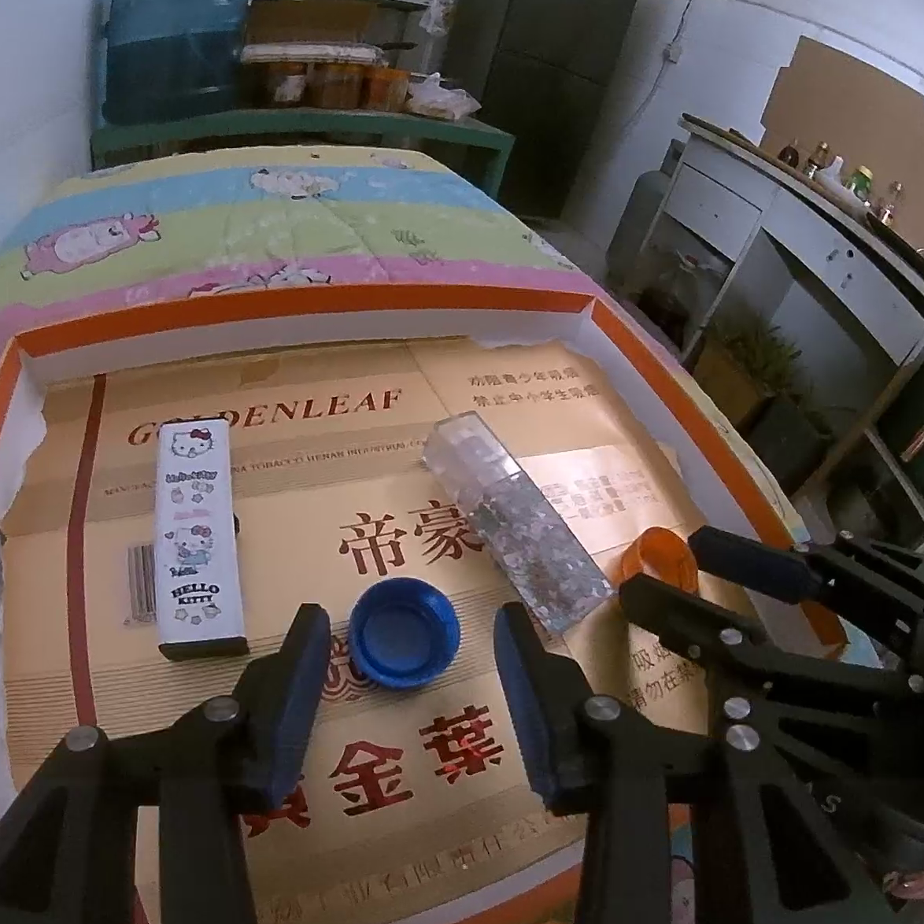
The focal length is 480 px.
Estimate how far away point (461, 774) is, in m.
0.116
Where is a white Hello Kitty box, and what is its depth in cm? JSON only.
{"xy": [195, 550], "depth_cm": 12.4}
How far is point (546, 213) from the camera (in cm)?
191.5
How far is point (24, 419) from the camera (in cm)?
15.0
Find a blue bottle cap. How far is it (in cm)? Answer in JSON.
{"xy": [405, 628], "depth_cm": 13.3}
